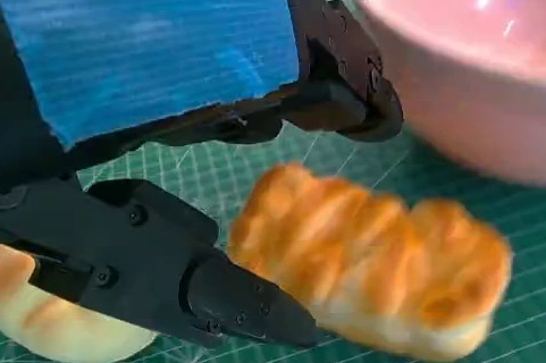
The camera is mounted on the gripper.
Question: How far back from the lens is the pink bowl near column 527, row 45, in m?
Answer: About 0.275 m.

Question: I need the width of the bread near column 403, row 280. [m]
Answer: About 0.063 m.

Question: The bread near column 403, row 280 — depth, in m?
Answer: About 0.174 m.

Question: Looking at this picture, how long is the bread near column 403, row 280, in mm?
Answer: About 115 mm.

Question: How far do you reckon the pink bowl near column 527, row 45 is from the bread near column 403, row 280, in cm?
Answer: About 19.3 cm.

